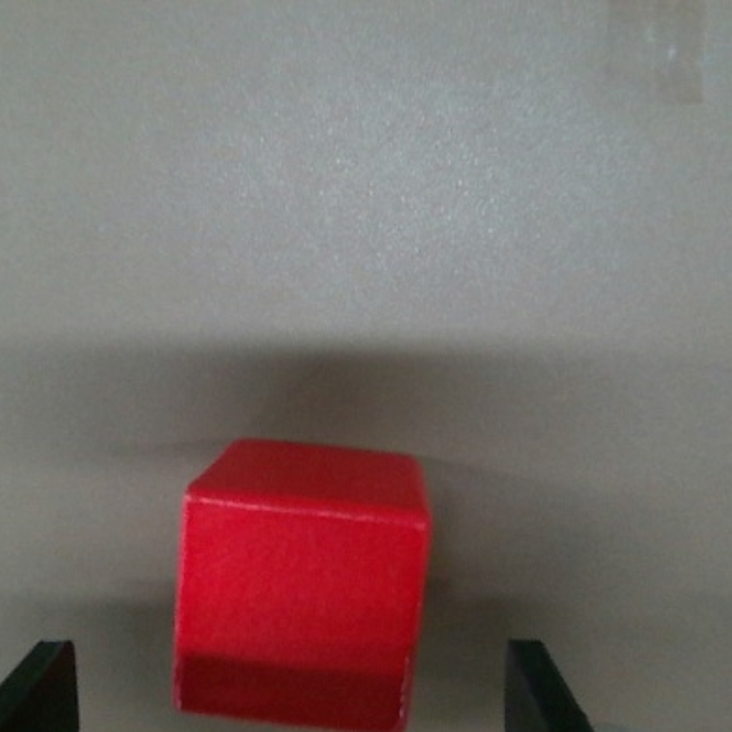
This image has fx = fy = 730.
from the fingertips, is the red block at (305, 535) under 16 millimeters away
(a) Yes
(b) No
(b) No
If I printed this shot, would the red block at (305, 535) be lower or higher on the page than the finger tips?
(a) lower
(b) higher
(b) higher
